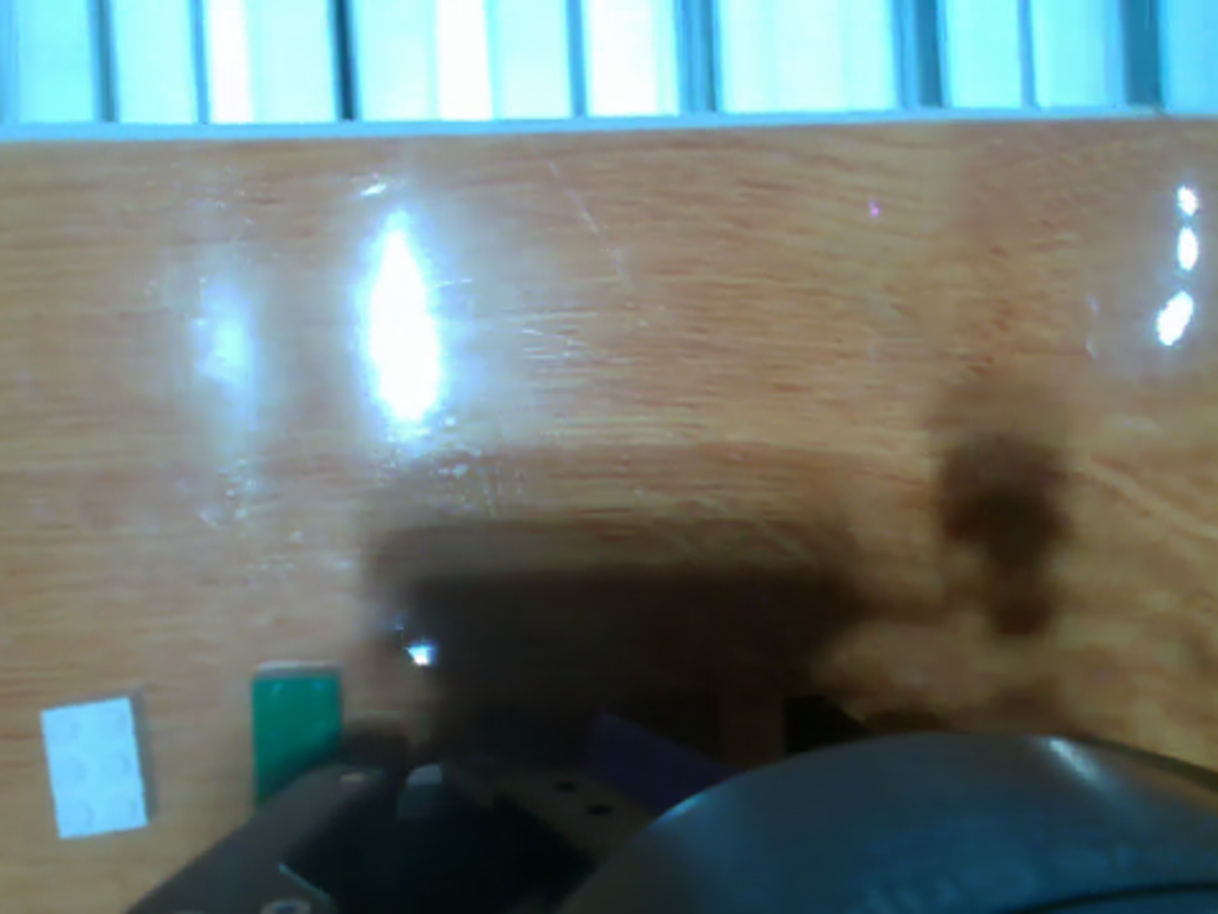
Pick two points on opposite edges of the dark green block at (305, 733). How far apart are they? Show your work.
Physical size ≈ 1.7 cm
Opposite edges: (252, 733), (341, 733)
Size in pixels = 341 − 252 = 89 px
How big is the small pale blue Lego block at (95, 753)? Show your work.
Physical size ≈ 2.3 cm
Opposite edges: (88, 705), (108, 830)
Size in pixels = √((108 − 88)² + (830 − 705)²) = 127 px
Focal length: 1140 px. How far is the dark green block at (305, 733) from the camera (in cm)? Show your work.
Distance from the camera = focal length × physical size / size in pixels = 1140 × 1.7 / 89 = 21.8 cm
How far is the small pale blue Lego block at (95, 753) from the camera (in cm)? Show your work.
Distance from the camera = focal length × physical size / size in pixels = 1140 × 2.3 / 127 = 20.6 cm
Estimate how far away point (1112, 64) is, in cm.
23.1
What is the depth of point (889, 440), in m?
0.227
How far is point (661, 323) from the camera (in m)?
0.225
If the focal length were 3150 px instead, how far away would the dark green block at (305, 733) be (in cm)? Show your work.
Distance from the camera = focal length × physical size / size in pixels = 3150 × 1.7 / 89 = 60.2 cm
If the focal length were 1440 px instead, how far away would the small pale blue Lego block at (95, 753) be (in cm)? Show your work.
Distance from the camera = focal length × physical size / size in pixels = 1440 × 2.3 / 127 = 26.1 cm
